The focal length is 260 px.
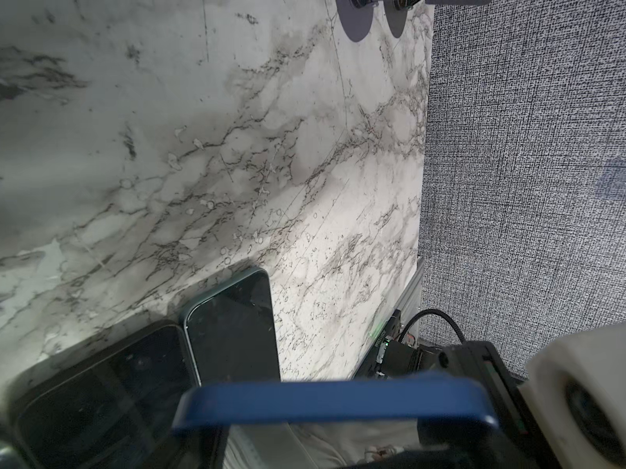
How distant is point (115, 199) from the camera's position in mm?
138

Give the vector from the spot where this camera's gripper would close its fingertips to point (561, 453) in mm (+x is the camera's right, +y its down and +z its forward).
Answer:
(68, 7, -22)

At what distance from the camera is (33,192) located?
116 mm

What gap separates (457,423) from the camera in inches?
2.58

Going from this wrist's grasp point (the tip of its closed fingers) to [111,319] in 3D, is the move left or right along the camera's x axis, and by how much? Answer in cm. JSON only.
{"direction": "left", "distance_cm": 11.1}

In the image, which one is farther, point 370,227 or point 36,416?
point 370,227

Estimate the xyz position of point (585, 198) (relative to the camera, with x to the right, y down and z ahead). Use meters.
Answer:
(0.531, -0.066, 0.479)

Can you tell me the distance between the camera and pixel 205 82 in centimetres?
16.4

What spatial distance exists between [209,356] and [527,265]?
689mm

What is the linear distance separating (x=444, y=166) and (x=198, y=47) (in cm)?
59.3

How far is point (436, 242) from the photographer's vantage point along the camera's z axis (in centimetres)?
68.2

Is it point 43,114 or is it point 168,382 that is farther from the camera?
point 168,382

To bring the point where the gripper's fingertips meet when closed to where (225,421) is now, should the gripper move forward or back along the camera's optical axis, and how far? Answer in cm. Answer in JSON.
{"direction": "back", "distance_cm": 4.2}

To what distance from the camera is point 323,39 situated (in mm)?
243

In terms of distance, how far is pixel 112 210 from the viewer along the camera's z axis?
13.8 centimetres

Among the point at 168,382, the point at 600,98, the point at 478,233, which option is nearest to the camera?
the point at 168,382

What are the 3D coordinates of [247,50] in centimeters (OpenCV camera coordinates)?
(-4.4, -11.6, 18.3)

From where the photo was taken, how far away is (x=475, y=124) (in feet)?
1.79

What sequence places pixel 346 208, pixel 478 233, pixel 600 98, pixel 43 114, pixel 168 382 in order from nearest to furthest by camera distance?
pixel 43 114, pixel 168 382, pixel 346 208, pixel 600 98, pixel 478 233

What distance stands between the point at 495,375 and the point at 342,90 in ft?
0.87

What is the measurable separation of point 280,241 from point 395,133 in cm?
28.4

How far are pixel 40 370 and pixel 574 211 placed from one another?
2.471ft

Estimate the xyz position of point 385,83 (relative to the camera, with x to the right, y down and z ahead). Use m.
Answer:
(0.101, -0.193, 0.357)

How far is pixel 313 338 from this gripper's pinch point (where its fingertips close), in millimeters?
226

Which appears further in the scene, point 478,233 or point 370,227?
point 478,233

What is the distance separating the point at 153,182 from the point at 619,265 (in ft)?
2.54

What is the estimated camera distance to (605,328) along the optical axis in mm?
58
